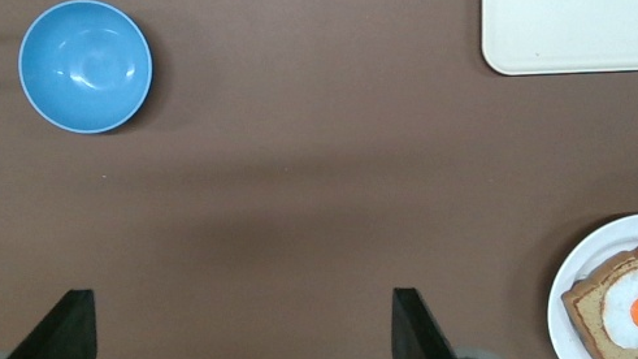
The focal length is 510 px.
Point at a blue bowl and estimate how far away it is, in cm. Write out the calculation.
Position in the image: (83, 53)
Edge pixels: (25, 36), (144, 96)
Apparent size = √((144 − 25)² + (96 − 36)²) = 133 px
Real size ≈ 13.0 cm
Depth = focal length × real size / apparent size = 510 × 13.0 / 133 = 49.8 cm
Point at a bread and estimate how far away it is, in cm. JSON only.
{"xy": [582, 301], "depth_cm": 54.7}
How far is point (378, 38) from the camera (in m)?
0.556
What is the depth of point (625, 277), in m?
0.546
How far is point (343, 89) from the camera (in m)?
0.560
